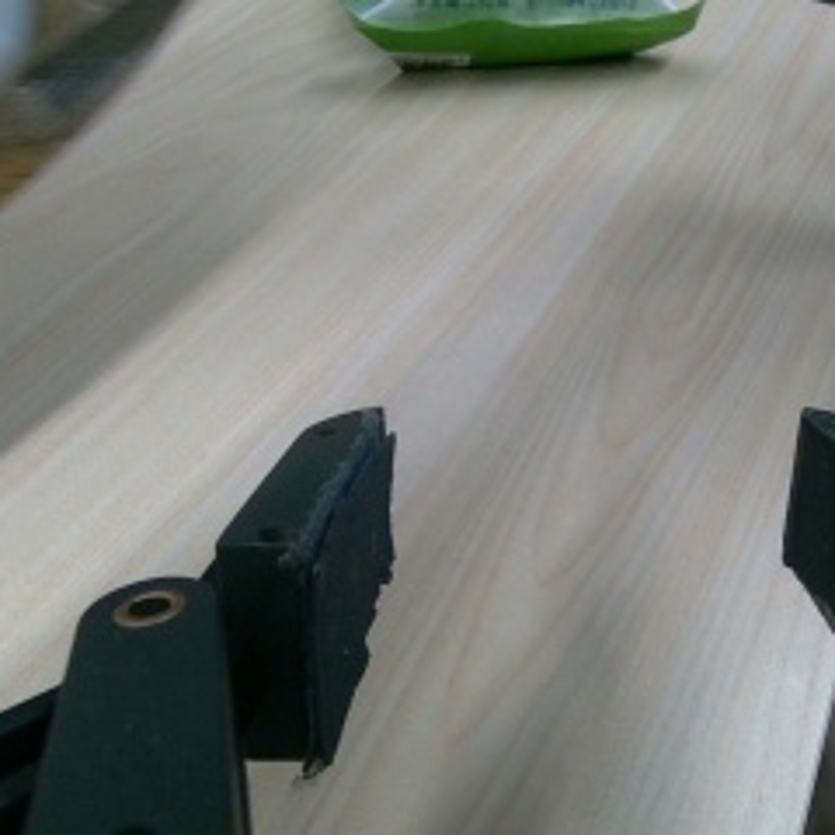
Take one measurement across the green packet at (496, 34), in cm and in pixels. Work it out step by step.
Physical size ≈ 12.7 cm
Edges: (367, 34), (680, 34)
Apparent size = 680 − 367 = 313 px
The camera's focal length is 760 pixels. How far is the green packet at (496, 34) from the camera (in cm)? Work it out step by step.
Distance from the camera = focal length × physical size ÷ apparent size = 760 × 12.7 ÷ 313 = 30.8 cm
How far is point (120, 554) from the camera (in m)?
0.170
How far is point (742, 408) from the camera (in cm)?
21.2
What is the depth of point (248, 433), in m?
0.193
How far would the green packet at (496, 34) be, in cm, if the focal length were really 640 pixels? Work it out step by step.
Distance from the camera = focal length × physical size ÷ apparent size = 640 × 12.7 ÷ 313 = 26.0 cm
